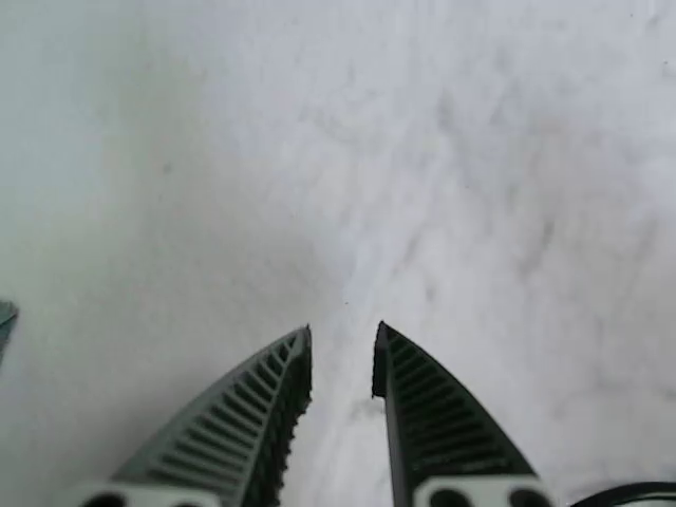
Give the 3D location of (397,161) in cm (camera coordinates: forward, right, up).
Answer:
(17.5, 2.2, 3.4)

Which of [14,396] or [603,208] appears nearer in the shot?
[603,208]

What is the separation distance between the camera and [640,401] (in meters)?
0.15

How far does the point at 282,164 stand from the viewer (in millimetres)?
182

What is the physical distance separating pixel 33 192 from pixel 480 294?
182 millimetres

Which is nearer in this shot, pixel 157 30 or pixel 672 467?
pixel 672 467

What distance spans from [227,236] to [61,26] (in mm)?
121

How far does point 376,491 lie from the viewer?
6.43 inches

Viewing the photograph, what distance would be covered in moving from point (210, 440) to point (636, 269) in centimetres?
14.5

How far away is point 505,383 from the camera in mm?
161

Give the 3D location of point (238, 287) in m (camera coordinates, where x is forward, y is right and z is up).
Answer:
(0.179, -0.037, -0.012)

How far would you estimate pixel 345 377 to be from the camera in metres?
0.17

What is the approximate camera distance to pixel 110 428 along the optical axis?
0.18 metres

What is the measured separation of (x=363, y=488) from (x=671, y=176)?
0.485ft

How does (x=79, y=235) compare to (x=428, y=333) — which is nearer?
(x=428, y=333)

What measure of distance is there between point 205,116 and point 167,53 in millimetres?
33

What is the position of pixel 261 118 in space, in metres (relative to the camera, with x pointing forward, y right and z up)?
(0.186, -0.030, 0.053)

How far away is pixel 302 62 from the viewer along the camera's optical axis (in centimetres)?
18.6

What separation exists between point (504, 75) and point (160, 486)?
0.545ft

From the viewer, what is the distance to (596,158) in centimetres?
16.5

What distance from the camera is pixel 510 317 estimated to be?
0.16 meters
